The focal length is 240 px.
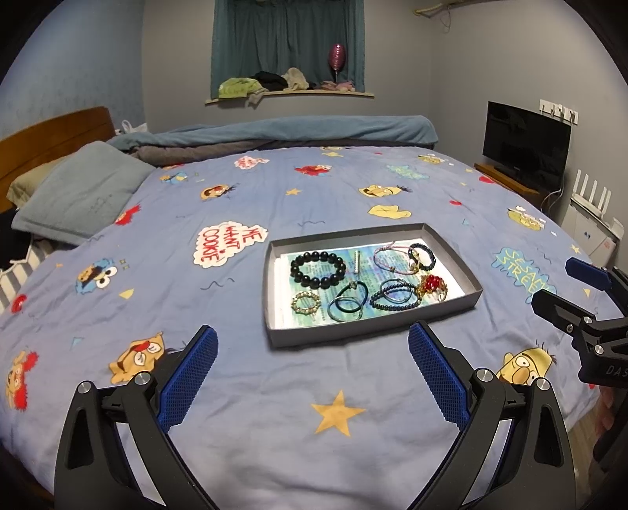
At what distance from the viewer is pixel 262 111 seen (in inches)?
76.09

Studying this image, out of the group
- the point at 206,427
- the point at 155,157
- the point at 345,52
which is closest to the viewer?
the point at 206,427

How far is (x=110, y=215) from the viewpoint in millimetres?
541

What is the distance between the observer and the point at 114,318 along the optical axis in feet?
0.953

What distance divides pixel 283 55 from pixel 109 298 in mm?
2857

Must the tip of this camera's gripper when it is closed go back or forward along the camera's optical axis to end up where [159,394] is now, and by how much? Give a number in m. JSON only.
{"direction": "back", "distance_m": 0.073}

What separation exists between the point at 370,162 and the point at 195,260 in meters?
0.755

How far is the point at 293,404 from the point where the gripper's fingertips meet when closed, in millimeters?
143

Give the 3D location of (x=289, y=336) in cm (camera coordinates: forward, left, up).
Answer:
(26.3, 2.8, -8.8)

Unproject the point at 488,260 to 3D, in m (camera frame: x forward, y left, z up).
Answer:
(0.376, -0.335, -0.003)

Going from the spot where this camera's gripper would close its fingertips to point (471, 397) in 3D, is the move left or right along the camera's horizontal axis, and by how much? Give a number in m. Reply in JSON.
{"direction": "right", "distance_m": 0.052}

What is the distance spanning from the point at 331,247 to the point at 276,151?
0.813 meters

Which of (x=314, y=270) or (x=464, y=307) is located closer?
(x=464, y=307)

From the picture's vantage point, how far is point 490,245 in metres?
0.414

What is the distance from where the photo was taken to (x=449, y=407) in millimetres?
62

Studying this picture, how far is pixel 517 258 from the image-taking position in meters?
0.373

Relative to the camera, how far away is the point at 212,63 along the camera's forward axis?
151.6cm

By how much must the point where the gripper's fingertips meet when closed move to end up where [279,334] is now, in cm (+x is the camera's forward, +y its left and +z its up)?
(12.9, 3.8, -5.0)

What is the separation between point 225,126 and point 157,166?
41.4 centimetres

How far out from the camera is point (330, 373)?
0.244m

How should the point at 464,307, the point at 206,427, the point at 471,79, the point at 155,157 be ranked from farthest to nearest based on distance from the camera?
the point at 471,79 > the point at 155,157 > the point at 464,307 > the point at 206,427

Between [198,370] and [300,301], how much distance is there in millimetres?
252

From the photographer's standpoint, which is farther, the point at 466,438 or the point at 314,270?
the point at 314,270

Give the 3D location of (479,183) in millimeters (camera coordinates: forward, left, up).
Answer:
(726, -628, 284)

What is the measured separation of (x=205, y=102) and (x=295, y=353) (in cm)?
235.2

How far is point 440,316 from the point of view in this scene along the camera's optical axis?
11.24 inches

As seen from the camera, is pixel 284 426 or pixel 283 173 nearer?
pixel 284 426
